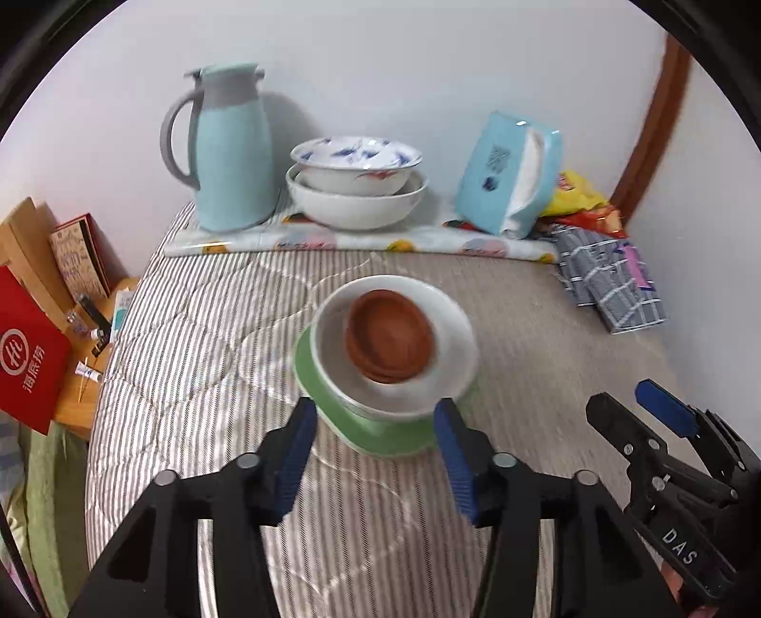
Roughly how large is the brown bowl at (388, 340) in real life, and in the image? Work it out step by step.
Actual span ~ 7.5 cm
Edges: (390, 290), (390, 383)
Span in the image = 383 - 290 = 93 px
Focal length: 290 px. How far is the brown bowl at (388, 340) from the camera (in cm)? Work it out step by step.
Depth = focal length * actual span / span in the image = 290 * 7.5 / 93 = 23.4 cm
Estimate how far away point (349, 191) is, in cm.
32.2
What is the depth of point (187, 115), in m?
0.30
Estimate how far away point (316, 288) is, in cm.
32.7
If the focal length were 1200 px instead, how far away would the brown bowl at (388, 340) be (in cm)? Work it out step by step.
Depth = focal length * actual span / span in the image = 1200 * 7.5 / 93 = 96.8 cm
